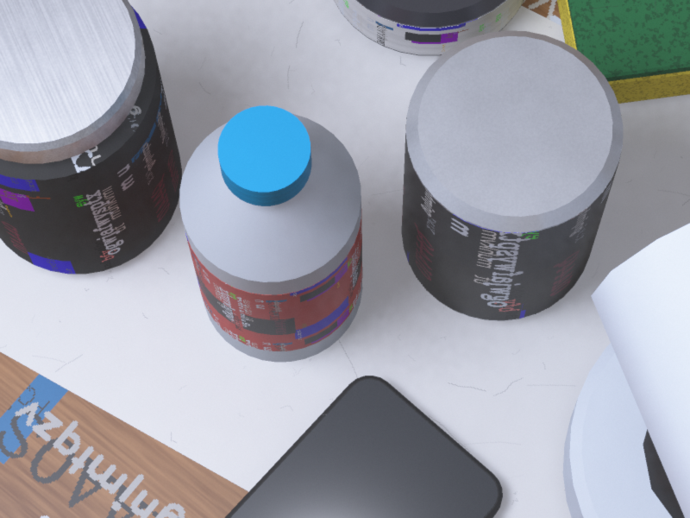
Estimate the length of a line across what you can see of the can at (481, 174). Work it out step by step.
True size ≈ 7.3 cm
Opposite edges: (403, 171), (612, 180)
Size in pixels = √((612 − 403)² + (180 − 171)²) = 209 px
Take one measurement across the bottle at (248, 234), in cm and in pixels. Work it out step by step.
True size ≈ 6.1 cm
Opposite edges: (186, 236), (361, 231)
Size in pixels = √((361 − 186)² + (236 − 231)²) = 175 px
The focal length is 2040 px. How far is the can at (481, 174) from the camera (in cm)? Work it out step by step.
Depth = focal length × true size / size in pixels = 2040 × 7.3 / 209 = 71.3 cm
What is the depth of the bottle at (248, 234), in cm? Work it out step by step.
Depth = focal length × true size / size in pixels = 2040 × 6.1 / 175 = 71.1 cm
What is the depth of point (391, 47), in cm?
81.5
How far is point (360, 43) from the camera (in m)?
0.823
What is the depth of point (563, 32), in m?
0.820
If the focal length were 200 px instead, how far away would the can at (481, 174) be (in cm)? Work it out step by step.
Depth = focal length × true size / size in pixels = 200 × 7.3 / 209 = 7.0 cm
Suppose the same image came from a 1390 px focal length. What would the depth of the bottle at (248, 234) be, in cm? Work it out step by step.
Depth = focal length × true size / size in pixels = 1390 × 6.1 / 175 = 48.5 cm
